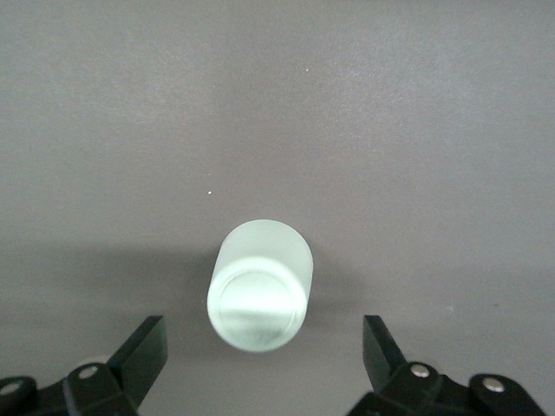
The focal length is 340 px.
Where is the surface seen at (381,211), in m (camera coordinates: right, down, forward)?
(0.081, 0.001, 0.267)

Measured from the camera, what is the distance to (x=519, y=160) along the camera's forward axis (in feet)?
0.862

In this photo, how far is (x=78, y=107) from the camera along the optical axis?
0.260m

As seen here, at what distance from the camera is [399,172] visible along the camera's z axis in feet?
0.866

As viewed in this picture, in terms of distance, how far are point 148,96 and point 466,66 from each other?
0.247m

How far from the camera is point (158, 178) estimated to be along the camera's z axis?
10.43 inches

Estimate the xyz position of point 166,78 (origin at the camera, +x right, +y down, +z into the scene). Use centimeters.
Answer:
(-8.7, -10.1, 25.8)

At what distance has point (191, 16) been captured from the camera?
0.253 metres

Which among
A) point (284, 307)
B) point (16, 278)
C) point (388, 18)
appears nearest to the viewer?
point (284, 307)

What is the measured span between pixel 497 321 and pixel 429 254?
8.2 centimetres

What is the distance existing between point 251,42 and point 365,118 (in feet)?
0.343

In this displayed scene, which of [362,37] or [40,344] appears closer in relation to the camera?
[362,37]

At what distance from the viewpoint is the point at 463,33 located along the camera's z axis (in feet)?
0.831

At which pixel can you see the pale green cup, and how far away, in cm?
[260,295], 17.5 cm

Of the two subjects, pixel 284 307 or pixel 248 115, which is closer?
pixel 284 307

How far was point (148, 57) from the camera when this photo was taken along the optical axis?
0.840 ft

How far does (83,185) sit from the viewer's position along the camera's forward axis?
266 mm

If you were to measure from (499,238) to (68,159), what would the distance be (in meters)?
0.351
